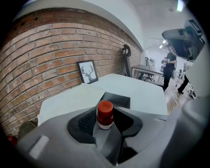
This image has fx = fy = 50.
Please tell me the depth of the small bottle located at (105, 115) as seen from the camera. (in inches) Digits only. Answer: 4
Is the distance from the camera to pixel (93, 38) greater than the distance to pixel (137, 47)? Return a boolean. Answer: False
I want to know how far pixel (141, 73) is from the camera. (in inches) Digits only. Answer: 36
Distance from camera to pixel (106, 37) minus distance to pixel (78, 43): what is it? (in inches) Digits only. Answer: 6
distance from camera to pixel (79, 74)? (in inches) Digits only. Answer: 14
